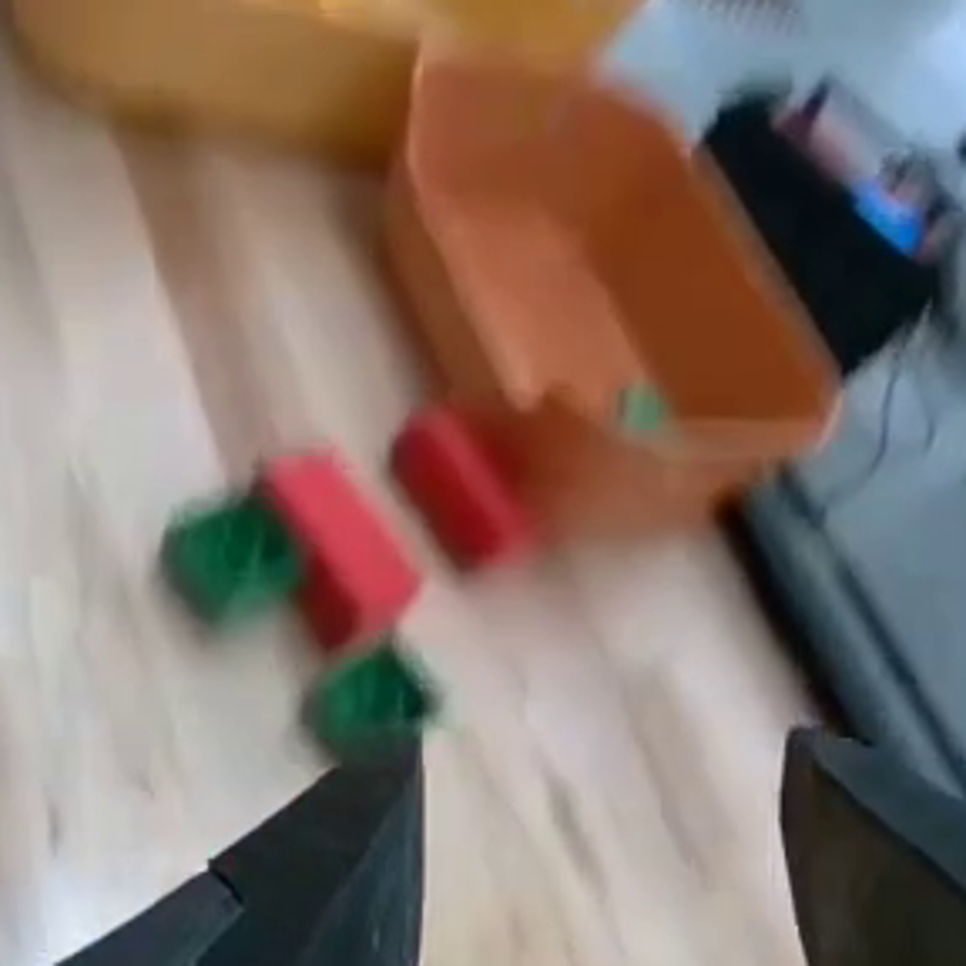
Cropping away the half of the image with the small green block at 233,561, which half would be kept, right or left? Right
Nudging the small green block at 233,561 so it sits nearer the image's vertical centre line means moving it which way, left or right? Right
